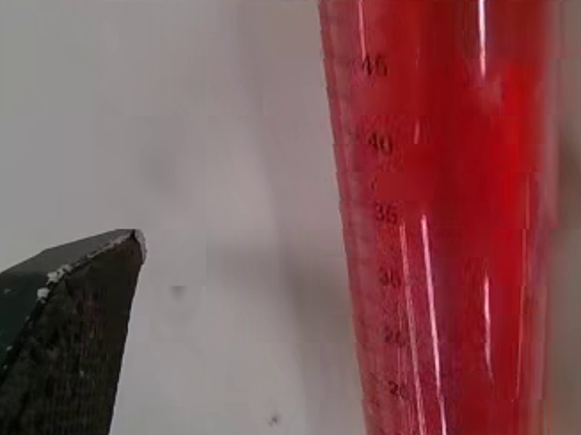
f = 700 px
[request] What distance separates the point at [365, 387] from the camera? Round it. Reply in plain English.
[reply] 11 centimeters or so.
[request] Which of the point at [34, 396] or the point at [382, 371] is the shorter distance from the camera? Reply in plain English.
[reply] The point at [34, 396] is in front.
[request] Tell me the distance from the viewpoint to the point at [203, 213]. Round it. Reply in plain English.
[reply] It's 12 centimeters away.
